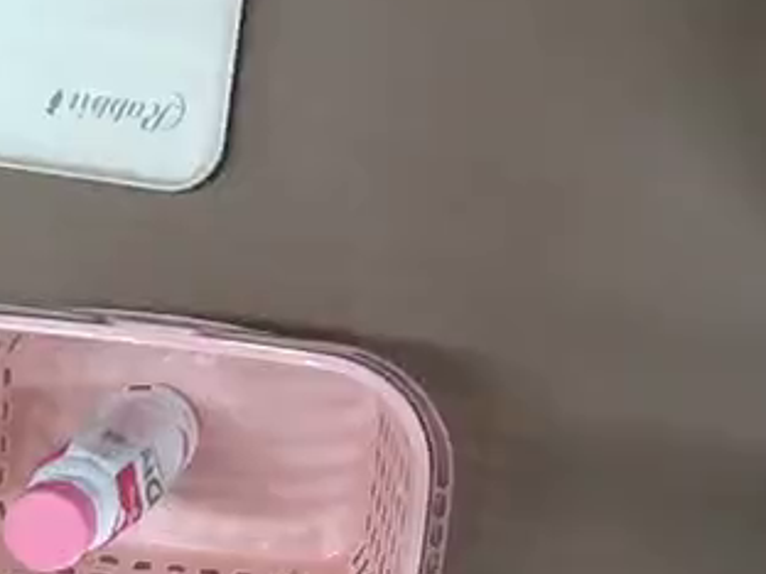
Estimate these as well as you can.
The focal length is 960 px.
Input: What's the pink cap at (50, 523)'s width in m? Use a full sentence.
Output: The pink cap at (50, 523) is roughly 0.041 m across.
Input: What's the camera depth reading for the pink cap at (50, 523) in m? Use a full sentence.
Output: From the lens, the pink cap at (50, 523) is about 0.426 m away.
